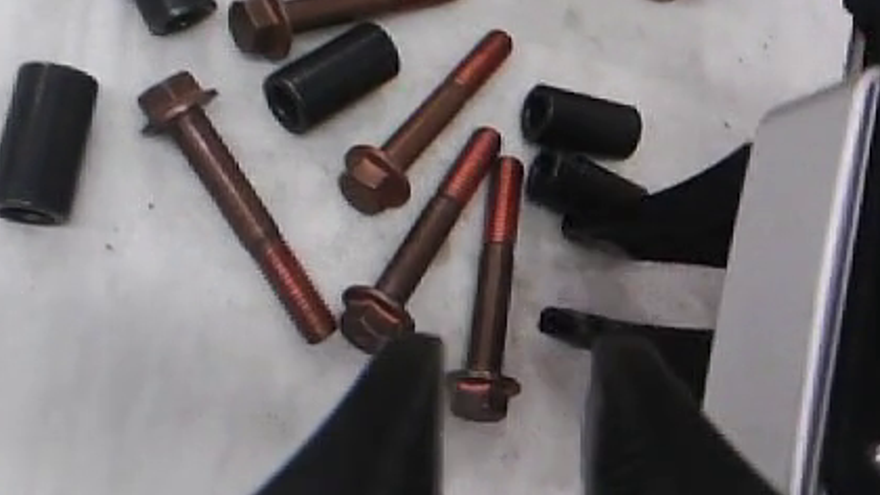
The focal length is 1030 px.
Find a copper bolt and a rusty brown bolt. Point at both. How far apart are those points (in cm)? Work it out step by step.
Copper bolt: pixel (174, 103), depth ≈ 24.3 cm
Rusty brown bolt: pixel (480, 391), depth ≈ 26.2 cm
Offset across the image ≈ 10.1 cm
Depth offset = 26.2 - 24.3 = 1.9 cm
Straight-line distance = √(offset across the image² + depth offset²) = √(10.1² + 1.9²) = 10.3 cm
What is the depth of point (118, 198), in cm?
24.6
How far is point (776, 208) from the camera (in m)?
0.167
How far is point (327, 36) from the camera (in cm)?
28.5
